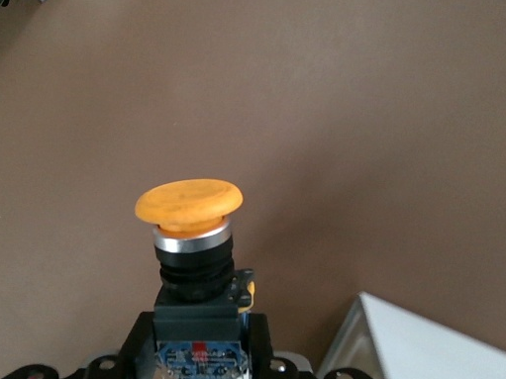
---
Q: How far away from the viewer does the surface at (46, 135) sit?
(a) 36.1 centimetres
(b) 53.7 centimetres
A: b
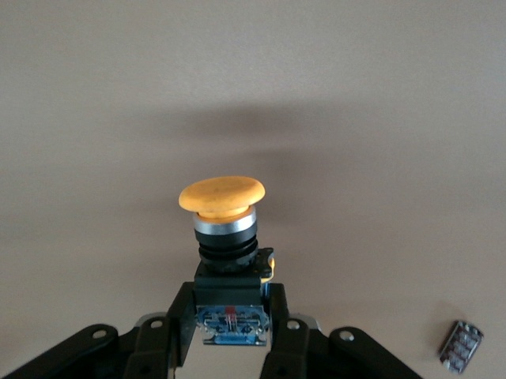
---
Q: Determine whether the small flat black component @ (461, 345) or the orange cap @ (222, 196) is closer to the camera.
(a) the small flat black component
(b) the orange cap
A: b
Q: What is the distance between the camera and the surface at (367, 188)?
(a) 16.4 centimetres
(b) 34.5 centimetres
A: b
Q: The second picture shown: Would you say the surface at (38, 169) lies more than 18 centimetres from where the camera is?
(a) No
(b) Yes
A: b
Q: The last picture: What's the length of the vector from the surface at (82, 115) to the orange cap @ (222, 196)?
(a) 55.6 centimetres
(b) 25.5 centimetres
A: b
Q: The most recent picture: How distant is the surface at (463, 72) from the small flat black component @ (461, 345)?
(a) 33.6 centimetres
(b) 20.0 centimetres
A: a
